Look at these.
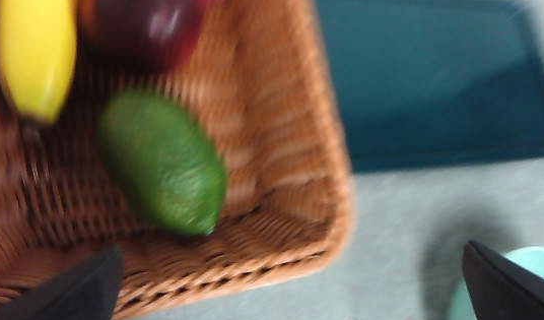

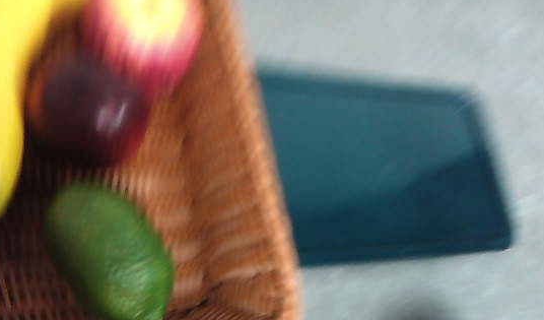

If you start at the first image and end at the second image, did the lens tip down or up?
up
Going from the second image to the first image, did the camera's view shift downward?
yes
